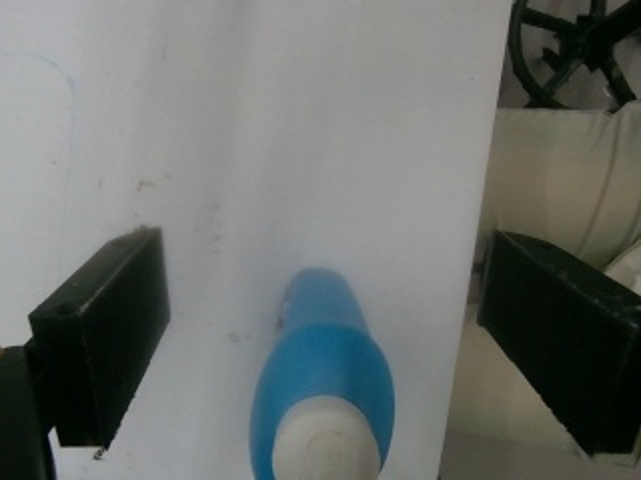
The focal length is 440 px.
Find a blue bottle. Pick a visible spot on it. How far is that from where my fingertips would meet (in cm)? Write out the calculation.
Where the fingertips would meet: pixel (317, 269), depth ≈ 11.4 cm
Blue bottle: pixel (323, 415), depth ≈ 13.0 cm
Ahead = object depth - fingertip depth = 13.0 - 11.4 = 1.6 cm
Right of the fingertips ≈ 0.3 cm
Down from the fingertips ≈ 4.5 cm
Total distance = sqrt(ahead^2 + right^2 + down^2) = sqrt(1.6^2 + 0.3^2 + 4.5^2) = 4.8 cm
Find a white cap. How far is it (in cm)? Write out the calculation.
Pixel: (325, 445)
Edge pixels: (277, 438), (373, 438)
Span in pixels = 373 - 277 = 96 px
Real span ≈ 2.9 cm
Distance = focal length * real span / span in pixels = 440 * 2.9 / 96 = 13.3 cm
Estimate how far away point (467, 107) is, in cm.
30.1
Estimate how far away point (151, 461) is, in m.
0.329
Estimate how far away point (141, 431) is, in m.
0.328
